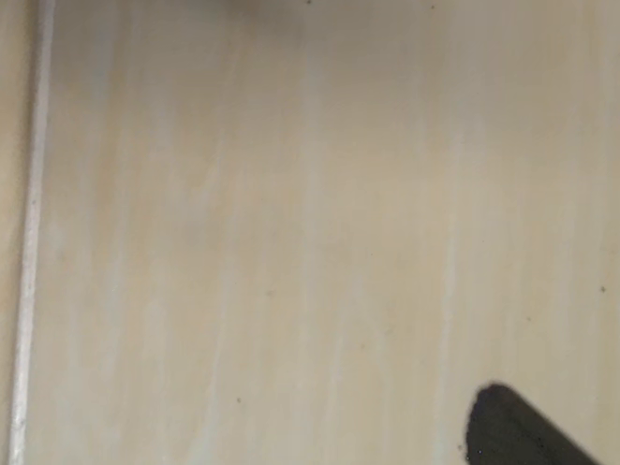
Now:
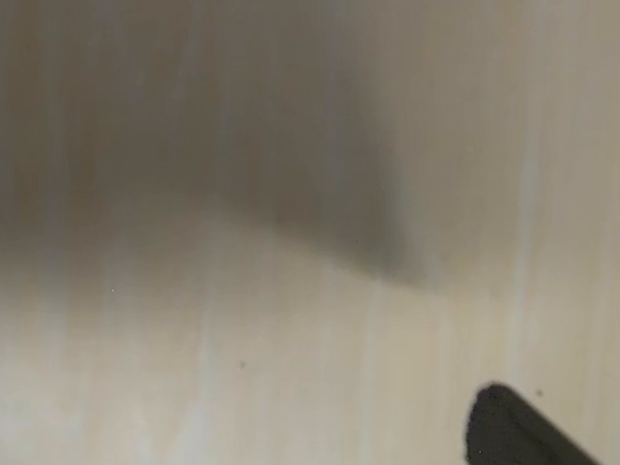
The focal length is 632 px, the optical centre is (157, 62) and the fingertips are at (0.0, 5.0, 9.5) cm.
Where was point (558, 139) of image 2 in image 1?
[473, 254]
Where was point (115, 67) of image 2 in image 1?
[161, 177]
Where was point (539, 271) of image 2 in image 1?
[458, 352]
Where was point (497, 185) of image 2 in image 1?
[429, 285]
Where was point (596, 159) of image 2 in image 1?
[501, 272]
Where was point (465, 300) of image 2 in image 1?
[402, 365]
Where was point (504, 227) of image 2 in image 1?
[432, 313]
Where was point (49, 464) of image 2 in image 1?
[95, 463]
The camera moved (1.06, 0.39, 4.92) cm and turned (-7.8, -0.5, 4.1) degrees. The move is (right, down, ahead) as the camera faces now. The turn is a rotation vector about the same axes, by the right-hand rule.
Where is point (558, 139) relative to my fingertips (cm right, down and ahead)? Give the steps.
Match in image 1: (473, 254)
Lens distortion: small
Corrected for the turn = (473, 254) rotated by (7.8, 0.5, -4.1) degrees = (480, 142)
Disparity in x = 480 − 558 = -78 px
Pixels from centre = 480 − 157 = 323 px
Depth = (focal length × move right − pixels from centre × move ahead) / disparity = (632 × 1.06 − 323 × 4.92) / (-78) = (669.92 − 1589.16) / (-78) = -919.24 / (-78) = 11.8 cm
Right of the camera = (x − centre x) × depth / focal length = (558 − 157) × 11.8 / 632 = 7.5 cm
Down from the camera = (y − centre y) × depth / focal length = (139 − 62) × 11.8 / 632 = 1.4 cm
From the fingertips = (right, down, depth) − fingertips = (7.5, 1.4, 11.8) − (0.0, 5.0, 9.5) = (7.5, -3.6, 2.3) cm
Between the fingers? no
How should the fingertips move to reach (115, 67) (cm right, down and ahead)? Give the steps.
Match in image 1: (161, 177)
Lens distortion: small
Corrected for the turn = (161, 177) rotated by (7.8, 0.5, -4.1) degrees = (171, 89)
Disparity in x = 171 − 115 = 56 px
Pixels from centre = 171 − 157 = 14 px
Depth = (focal length × move right − pixels from centre × move ahead) / disparity = (632 × 1.06 − 14 × 4.92) / 56 = (669.92 − 68.88) / 56 = 601.04 / 56 = 10.7 cm
Right of the camera = (x − centre x) × depth / focal length = (115 − 157) × 10.7 / 632 = -0.7 cm
Down from the camera = (y − centre y) × depth / focal length = (67 − 62) × 10.7 / 632 = 0.1 cm
From the fingertips = (right, down, depth) − fingertips = (-0.7, 0.1, 10.7) − (0.0, 5.0, 9.5) = (-0.7, -4.9, 1.2) cm
Between the fingers? no
